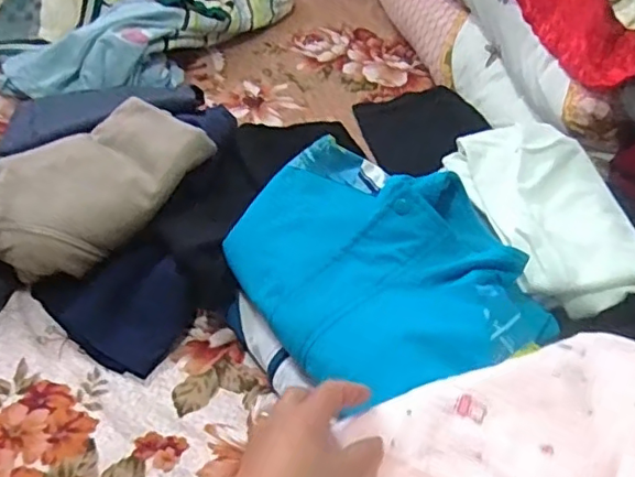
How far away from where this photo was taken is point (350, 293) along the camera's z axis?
55.5 cm

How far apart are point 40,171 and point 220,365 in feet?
1.00

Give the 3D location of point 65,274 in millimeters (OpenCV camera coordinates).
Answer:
(-276, 40, 717)

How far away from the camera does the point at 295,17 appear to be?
1213 mm

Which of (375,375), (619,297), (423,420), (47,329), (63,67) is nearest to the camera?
(423,420)

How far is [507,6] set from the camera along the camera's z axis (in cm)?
88.3

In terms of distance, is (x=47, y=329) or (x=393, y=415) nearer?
(x=393, y=415)

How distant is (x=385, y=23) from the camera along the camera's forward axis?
1.21m

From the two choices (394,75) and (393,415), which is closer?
(393,415)

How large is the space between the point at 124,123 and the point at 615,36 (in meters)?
0.61

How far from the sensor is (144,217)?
2.397 feet

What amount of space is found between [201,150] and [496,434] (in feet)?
1.57

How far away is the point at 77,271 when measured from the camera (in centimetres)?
71.7

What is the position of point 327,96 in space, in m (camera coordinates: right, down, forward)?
(0.018, -0.233, 1.037)

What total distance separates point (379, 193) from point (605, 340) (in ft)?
0.83

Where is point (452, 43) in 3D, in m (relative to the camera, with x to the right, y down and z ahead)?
(0.219, -0.314, 0.998)

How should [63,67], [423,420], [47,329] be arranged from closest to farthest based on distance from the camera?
1. [423,420]
2. [47,329]
3. [63,67]

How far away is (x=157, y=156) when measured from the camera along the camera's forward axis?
2.476ft

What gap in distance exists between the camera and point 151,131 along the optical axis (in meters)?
0.77

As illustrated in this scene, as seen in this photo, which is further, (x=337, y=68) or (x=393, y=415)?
(x=337, y=68)

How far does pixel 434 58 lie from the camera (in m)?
1.04

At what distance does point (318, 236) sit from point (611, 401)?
11.62 inches

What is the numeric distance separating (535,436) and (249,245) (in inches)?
13.09
